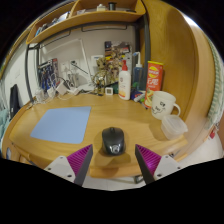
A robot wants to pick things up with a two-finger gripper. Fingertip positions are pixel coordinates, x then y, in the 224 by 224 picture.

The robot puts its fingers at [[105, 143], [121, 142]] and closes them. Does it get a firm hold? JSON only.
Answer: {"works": false, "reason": "too_narrow"}

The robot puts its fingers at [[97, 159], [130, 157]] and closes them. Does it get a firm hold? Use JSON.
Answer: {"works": false, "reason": "slips"}

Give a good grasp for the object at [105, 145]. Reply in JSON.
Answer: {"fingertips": [[98, 143], [127, 141]]}

